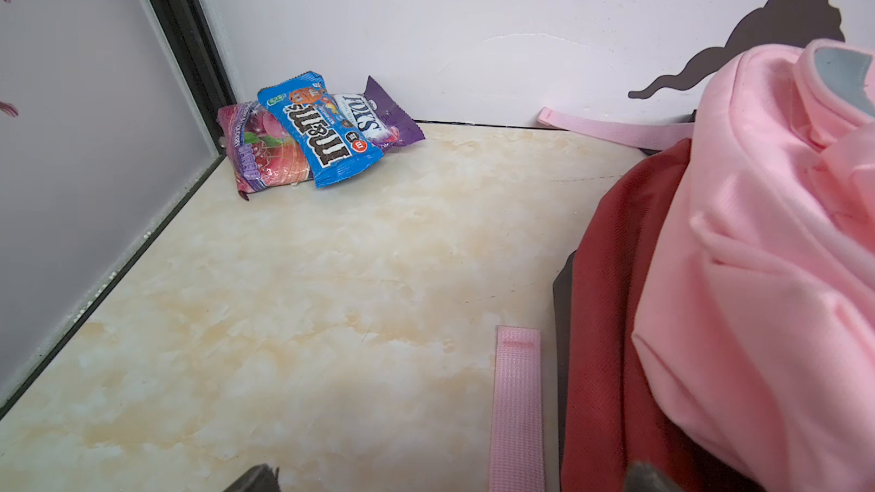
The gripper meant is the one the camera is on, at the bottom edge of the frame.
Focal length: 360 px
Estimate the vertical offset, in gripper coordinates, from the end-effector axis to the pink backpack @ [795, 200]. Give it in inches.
2.4 up
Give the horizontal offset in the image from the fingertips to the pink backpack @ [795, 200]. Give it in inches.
4.2 right
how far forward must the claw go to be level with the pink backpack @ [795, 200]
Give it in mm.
46
